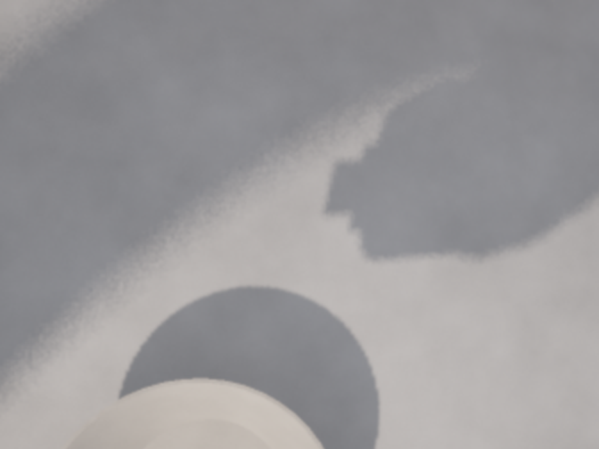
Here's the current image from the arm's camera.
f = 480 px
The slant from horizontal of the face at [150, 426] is 58°.
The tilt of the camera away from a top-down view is 12°.
